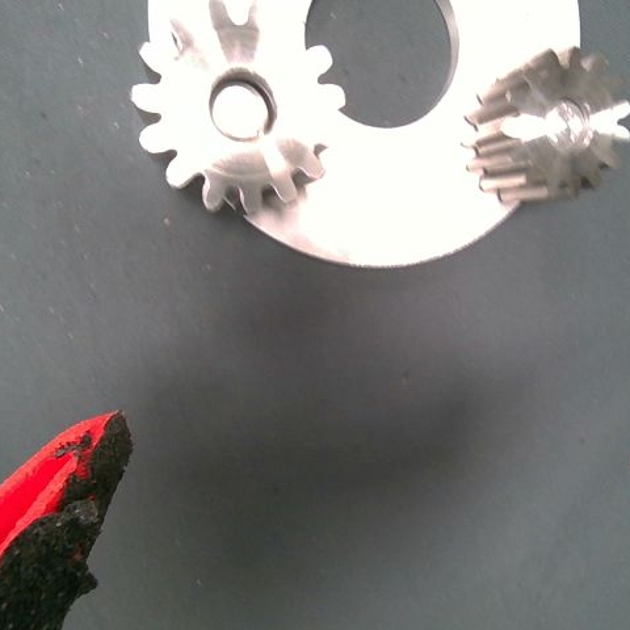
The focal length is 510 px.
- The gear would vanish from the frame earliest under a pan in which direction, left or right? Return JSON.
- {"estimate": "left"}
- Turning the camera which way, right or left, would succeed in moving the gear toward the centre of the frame? Return JSON.
- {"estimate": "right"}
